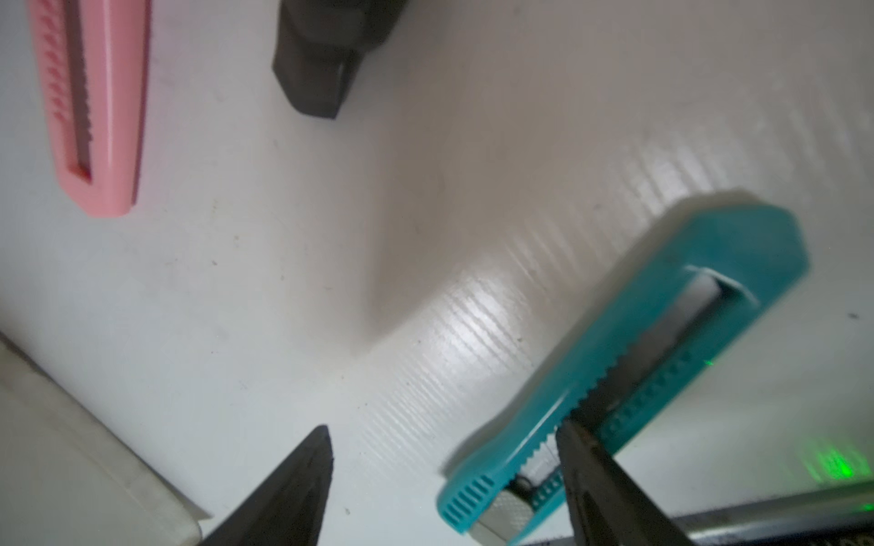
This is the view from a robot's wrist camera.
[request] To be placed on the teal art knife seen at x=638, y=340, does the pink art knife seen at x=90, y=103 have to go down or up in the frame?
A. up
B. down
[reply] B.
[request] Would you say the gripper sits to the left of the teal art knife seen at x=638, y=340?
A. Yes
B. No
[reply] A.
[request] Quick check: is the hand left or right of the pink art knife seen at x=90, y=103 in the frame?
A. right
B. left
[reply] A.
[request] If the gripper travels 20 mm the way it's pointing, do its fingertips stop short of the point level with the pink art knife seen at x=90, y=103?
A. Yes
B. No
[reply] A.
